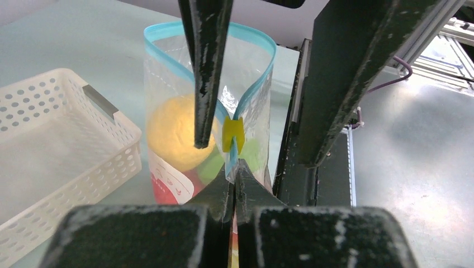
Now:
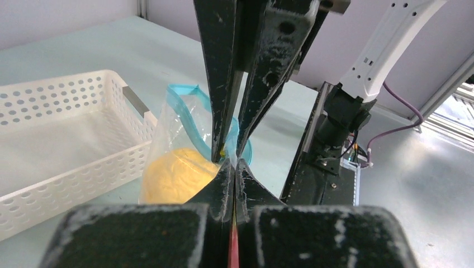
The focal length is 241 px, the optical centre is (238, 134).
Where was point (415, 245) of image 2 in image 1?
[411, 199]
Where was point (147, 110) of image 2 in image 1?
[116, 111]
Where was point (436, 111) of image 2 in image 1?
[421, 54]
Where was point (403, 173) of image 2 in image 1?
[394, 127]
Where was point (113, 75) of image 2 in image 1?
[68, 74]
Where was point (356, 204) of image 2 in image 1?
[351, 169]
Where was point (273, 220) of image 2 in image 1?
on the gripper
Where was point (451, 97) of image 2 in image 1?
[436, 36]
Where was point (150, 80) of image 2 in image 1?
[115, 68]
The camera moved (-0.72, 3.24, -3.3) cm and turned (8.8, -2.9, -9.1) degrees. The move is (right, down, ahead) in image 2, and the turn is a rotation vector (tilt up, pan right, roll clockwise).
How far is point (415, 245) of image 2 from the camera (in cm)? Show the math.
Same point in image 1: (411, 199)
Lens distortion: small
With the camera's turn undone = (411, 199) rotated by (-8.8, 2.9, 9.1) degrees = (426, 275)
Shift in y = 275 - 245 = 30 px
Pixels from centre = 275 - 134 = 141 px
Depth = (focal length * move down - pixels from centre * move ahead) / shift = (241 * 3.24 - 141 * (-3.3)) / 30 = (780.84 - (-465.3)) / 30 = 1246.14 / 30 = 41.5 cm
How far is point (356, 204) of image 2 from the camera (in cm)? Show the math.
Same point in image 1: (351, 169)
Lens distortion: small
With the camera's turn undone = (351, 169) rotated by (-8.8, 2.9, 9.1) degrees = (361, 229)
Shift in y = 229 - 204 = 25 px
Pixels from centre = 229 - 134 = 95 px
Depth = (focal length * move down - pixels from centre * move ahead) / shift = (241 * 3.24 - 95 * (-3.3)) / 25 = (780.84 - (-313.5)) / 25 = 1094.34 / 25 = 43.8 cm
